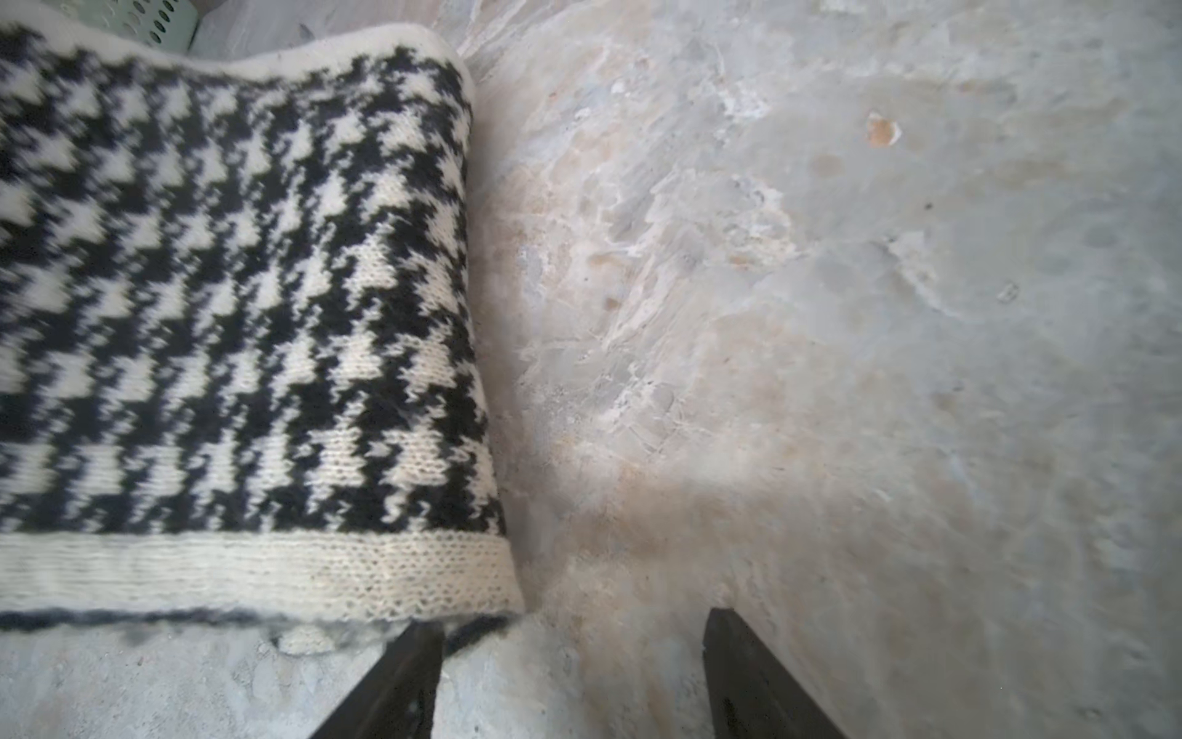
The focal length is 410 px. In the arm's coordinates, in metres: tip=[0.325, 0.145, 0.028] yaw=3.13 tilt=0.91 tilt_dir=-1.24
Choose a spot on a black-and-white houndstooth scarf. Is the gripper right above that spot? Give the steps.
Black-and-white houndstooth scarf: pixel (248, 465)
Where the gripper would land: (601, 616)
Offset right in the picture ≈ -0.098 m
Offset up in the picture ≈ 0.037 m
Picture right, in the arm's axes = (cos(yaw), sin(yaw)) = (cos(3.13), sin(3.13)) = (-1.000, 0.012)
Picture up, in the arm's axes = (-sin(yaw), cos(yaw)) = (-0.012, -1.000)
Move = offset right × picture right + offset up × picture up = -0.098 × (-1.000, 0.012) + 0.037 × (-0.012, -1.000) = (0.098, -0.038) m
New position = tip + move = (0.325, 0.145) + (0.098, -0.038) = (0.423, 0.107) m
Distance to move = √(0.098² + (-0.038)²) = 0.105 m
Lined up (within 0.02 m)? 0.105 ≥ 0.02, so no
